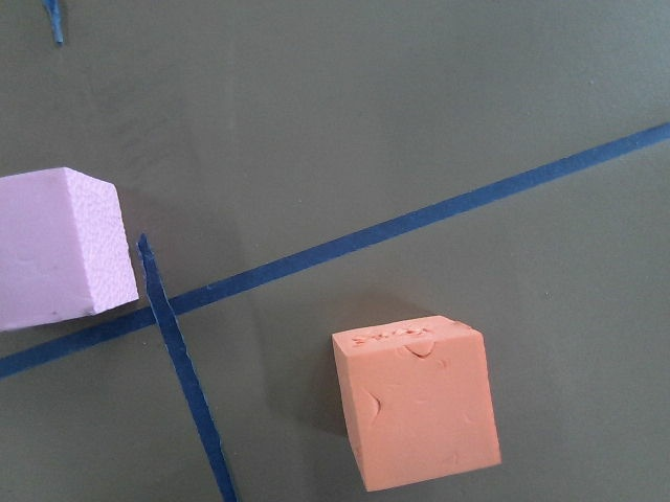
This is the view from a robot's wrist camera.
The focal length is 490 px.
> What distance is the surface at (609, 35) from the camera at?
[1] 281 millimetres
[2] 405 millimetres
1
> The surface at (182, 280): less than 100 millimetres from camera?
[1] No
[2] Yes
1
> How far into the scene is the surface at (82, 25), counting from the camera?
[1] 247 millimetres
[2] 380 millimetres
1
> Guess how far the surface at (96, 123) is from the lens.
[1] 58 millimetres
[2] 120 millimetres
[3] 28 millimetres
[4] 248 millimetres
4
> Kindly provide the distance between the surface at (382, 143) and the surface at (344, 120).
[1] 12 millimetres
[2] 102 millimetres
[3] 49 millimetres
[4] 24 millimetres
4
